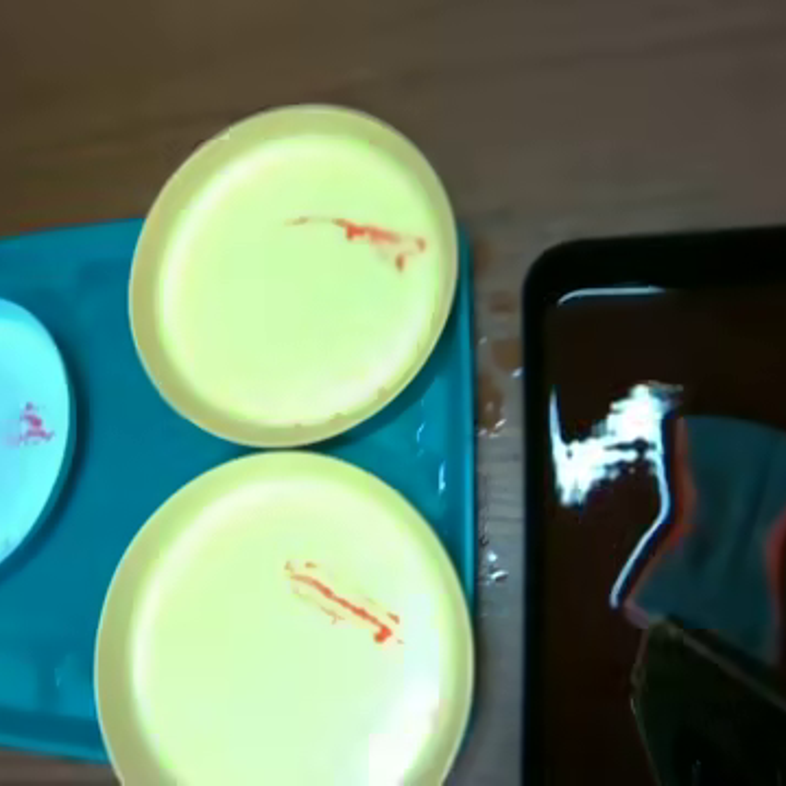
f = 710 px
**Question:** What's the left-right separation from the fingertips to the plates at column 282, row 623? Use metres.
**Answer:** left: 0.006

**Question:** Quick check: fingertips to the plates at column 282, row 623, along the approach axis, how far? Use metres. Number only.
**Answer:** 0.193

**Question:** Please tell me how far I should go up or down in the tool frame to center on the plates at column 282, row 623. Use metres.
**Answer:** down: 0.174

